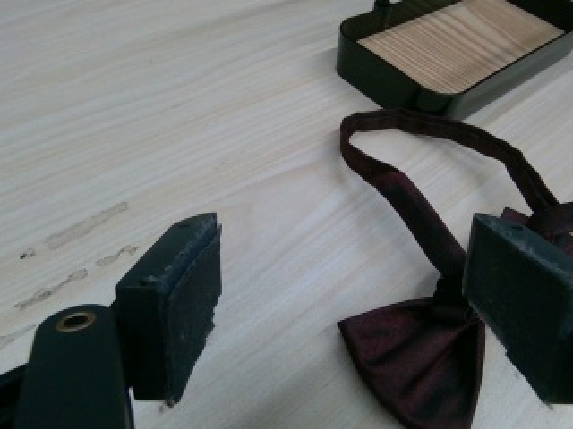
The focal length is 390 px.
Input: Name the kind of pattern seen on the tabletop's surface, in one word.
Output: Woodgrain
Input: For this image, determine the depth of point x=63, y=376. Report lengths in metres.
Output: It's about 0.056 metres away.
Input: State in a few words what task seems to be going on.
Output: Picking up a bow tie
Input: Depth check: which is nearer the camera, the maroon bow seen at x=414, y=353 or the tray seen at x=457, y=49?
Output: The maroon bow is closer to the camera.
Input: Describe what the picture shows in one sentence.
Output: A gripper's two dark jaws are open above a pale wooden surface, with a dark red bow tie at the right and a dark-rimmed tray with a wood-look base behind it.
